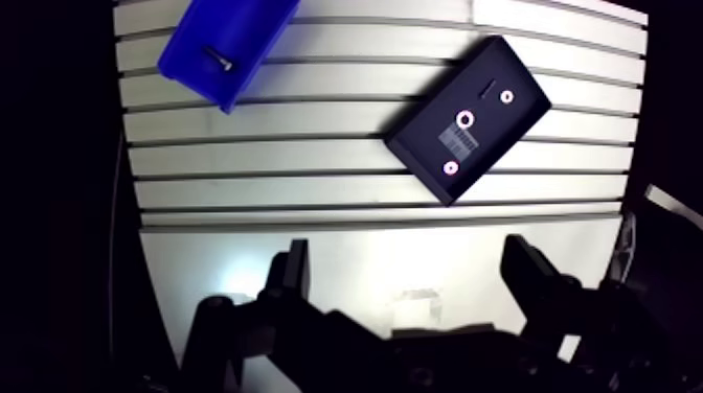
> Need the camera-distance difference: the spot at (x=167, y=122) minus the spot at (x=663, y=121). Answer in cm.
Approximately -101.3 cm.
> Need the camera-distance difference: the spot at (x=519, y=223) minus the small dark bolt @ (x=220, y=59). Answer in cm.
Approximately 11.7 cm.
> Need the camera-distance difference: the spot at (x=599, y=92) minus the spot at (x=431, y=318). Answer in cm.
Approximately -12.5 cm.
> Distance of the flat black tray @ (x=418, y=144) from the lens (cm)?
Approximately 51.9 cm.
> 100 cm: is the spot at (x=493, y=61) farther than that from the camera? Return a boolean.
False
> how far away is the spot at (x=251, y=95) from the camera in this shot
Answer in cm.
Approximately 49.0 cm.
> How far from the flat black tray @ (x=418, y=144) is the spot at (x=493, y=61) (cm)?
Approximately 15.3 cm.
